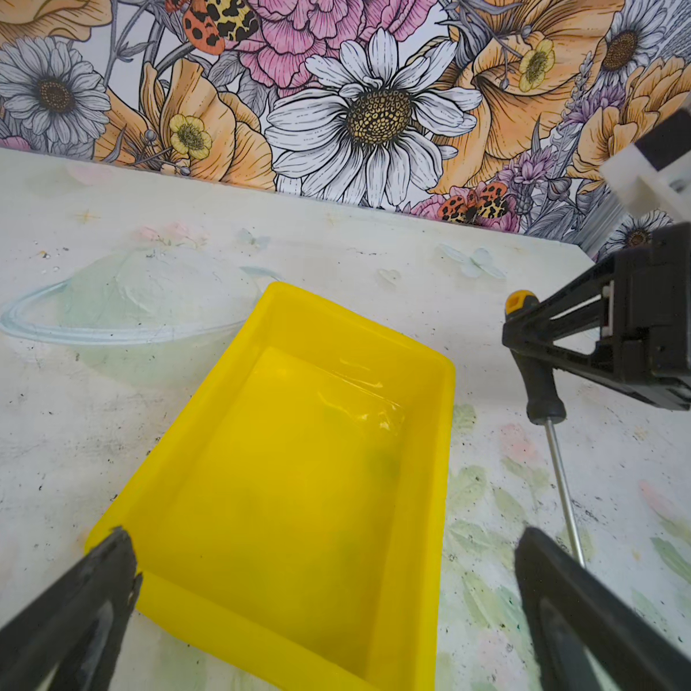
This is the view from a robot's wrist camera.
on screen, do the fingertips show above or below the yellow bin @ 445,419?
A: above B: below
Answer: B
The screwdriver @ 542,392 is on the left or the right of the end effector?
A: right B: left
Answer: A
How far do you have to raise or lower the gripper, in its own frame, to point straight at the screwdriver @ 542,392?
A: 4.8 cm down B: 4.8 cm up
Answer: A
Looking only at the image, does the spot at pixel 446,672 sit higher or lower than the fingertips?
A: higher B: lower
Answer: B
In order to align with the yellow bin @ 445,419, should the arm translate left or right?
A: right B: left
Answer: A
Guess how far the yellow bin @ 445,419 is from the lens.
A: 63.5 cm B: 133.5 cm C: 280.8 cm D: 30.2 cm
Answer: D
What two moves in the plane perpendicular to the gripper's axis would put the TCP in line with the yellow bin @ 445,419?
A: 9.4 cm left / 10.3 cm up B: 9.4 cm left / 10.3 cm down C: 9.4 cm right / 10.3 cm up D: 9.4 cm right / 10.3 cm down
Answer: D
